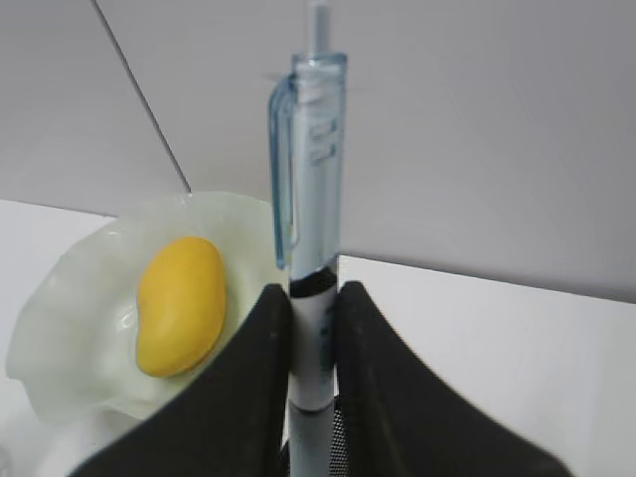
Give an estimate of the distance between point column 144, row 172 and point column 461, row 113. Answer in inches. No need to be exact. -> ~12 in
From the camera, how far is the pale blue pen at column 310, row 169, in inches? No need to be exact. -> The pale blue pen at column 310, row 169 sits about 4 in away.
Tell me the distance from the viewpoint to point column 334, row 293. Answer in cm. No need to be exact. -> It's about 11 cm away.
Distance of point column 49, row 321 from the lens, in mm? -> 385 mm, roughly.
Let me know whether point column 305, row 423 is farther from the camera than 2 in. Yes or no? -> yes
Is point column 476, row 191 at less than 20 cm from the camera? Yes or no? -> no
